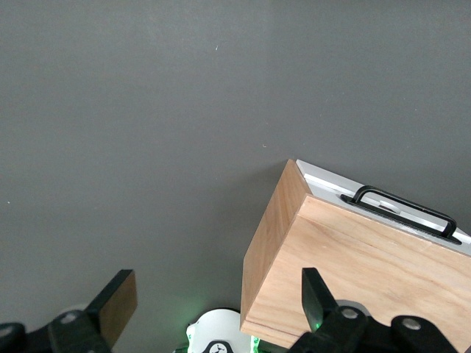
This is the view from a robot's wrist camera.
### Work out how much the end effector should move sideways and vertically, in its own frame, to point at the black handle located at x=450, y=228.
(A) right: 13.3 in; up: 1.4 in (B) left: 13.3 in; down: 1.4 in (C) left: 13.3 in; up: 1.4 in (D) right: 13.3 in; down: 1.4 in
(D)

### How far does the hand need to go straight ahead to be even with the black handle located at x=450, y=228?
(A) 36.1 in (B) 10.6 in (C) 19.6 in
(B)

